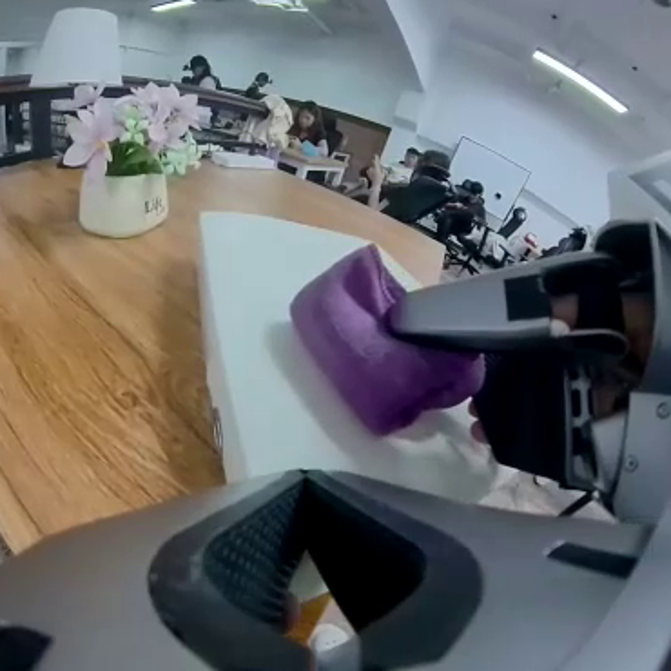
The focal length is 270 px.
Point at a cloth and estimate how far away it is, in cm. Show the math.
Pixel: (367, 345)
Endpoints: (314, 279), (439, 408)
Size in pixels = √((439 − 314)² + (408 − 279)²) = 180 px
Actual size ≈ 9.4 cm
Depth = focal length × actual size ÷ size in pixels = 270 × 9.4 ÷ 180 = 14.1 cm
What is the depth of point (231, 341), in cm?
15.7
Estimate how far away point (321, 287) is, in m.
0.145
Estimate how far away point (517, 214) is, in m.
2.844
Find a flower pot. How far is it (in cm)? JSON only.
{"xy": [124, 193], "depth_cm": 27.7}
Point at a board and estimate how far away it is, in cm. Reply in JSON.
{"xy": [258, 318], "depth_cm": 17.8}
